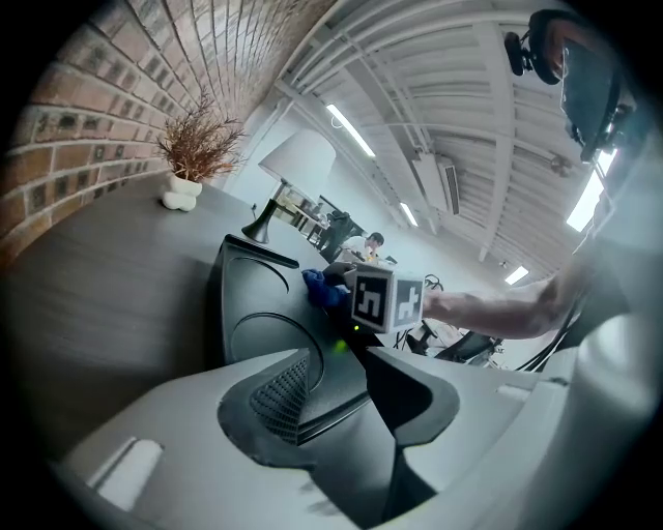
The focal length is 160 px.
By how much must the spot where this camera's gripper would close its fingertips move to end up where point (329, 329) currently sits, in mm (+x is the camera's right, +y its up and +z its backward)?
(-14, -28, -82)

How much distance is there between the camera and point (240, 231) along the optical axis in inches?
17.46

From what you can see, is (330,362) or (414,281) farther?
(414,281)

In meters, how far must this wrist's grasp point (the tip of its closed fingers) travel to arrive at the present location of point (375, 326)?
0.061

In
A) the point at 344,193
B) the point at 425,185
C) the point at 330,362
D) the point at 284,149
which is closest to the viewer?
the point at 330,362

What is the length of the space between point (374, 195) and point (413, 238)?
173.5cm

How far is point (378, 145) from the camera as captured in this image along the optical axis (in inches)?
99.47

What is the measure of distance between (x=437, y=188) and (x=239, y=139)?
384.9 cm

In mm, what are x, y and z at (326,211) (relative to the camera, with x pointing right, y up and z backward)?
(-197, 1396, -3844)

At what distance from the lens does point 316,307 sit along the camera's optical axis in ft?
0.718

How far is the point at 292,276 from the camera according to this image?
0.805 feet

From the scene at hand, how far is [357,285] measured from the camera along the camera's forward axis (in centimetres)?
19.3

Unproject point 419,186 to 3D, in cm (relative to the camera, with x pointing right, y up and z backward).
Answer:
(177.4, 168.1, -285.4)

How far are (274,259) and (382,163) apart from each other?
3.775 m

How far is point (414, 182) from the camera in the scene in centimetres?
281.3

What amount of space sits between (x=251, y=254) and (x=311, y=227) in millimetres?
3731

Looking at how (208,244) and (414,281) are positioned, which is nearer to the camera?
(414,281)

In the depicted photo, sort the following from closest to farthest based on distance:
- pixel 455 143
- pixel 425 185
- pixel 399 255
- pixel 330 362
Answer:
pixel 330 362, pixel 455 143, pixel 425 185, pixel 399 255

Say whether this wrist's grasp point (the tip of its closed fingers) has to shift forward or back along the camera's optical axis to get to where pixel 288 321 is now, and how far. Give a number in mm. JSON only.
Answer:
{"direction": "forward", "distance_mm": 50}

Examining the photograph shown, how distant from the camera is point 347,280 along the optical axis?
0.252 meters

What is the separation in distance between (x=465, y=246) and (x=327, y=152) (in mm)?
4775

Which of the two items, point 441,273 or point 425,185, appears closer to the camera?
point 425,185

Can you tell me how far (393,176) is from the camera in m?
3.240

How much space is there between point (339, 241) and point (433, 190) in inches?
85.95

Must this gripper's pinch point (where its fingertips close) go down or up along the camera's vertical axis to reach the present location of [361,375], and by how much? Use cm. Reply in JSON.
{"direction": "down", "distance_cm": 6.9}

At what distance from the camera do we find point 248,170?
2.661m

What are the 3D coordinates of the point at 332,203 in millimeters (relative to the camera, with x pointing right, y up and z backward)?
(-64, 1574, -3733)
